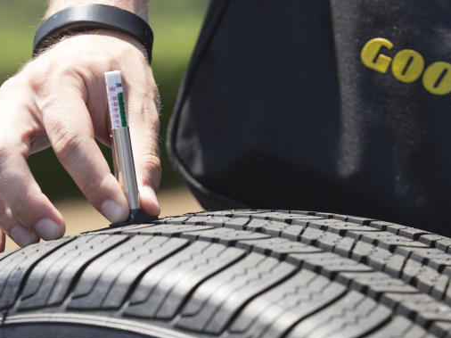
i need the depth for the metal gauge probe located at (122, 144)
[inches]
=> approximately 29 in
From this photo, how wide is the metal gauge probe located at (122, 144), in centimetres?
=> approximately 1 cm
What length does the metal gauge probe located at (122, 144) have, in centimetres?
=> approximately 8 cm
